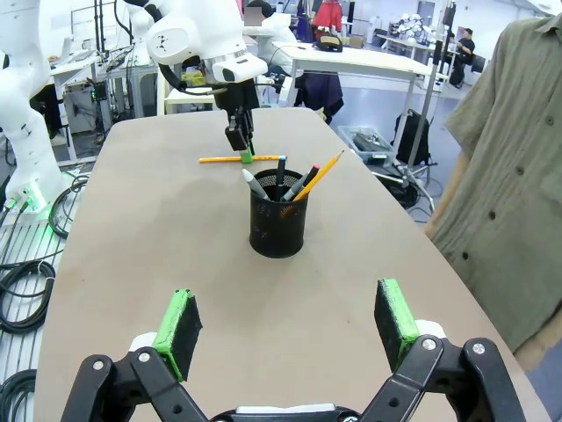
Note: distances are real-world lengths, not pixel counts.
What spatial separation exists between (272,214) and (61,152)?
2.707m

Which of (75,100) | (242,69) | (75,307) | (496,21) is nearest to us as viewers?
(75,307)

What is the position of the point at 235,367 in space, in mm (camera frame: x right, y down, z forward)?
(-50, 159, 315)

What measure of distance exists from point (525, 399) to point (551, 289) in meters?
0.206

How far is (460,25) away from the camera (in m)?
4.866

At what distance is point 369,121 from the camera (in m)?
3.252

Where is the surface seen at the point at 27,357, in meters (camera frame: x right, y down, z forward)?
(-0.447, 0.243, 0.390)

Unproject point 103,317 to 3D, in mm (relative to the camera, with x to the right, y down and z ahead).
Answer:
(-222, 123, 341)

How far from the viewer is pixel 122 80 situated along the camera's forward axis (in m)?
2.116

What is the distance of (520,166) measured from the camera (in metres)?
0.405

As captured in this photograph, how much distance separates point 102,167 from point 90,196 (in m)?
0.109

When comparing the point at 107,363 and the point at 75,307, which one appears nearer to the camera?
the point at 107,363

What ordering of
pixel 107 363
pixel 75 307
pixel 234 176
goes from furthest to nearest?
pixel 234 176, pixel 75 307, pixel 107 363

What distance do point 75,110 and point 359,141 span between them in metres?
2.620

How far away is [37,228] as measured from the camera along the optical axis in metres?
0.628

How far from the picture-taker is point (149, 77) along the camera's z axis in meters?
2.094

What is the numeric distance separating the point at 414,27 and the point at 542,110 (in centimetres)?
654.8

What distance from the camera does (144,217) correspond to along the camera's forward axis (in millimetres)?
493

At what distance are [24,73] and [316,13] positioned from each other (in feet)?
17.645

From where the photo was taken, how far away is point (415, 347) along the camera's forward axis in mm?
90

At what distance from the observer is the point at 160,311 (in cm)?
36.0

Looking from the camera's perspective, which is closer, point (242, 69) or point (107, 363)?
point (107, 363)
